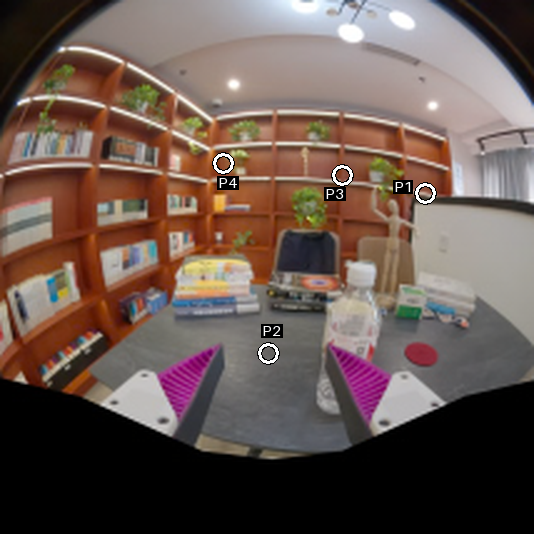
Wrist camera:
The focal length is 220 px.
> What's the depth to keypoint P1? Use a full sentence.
The range from the camera to keypoint P1 is 6.9 feet.
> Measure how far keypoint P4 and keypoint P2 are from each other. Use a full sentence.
From keypoint P4 to keypoint P2 it is 8.9 feet.
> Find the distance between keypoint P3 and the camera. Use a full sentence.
From the lens, keypoint P3 is about 7.2 feet away.
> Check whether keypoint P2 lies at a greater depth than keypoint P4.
no
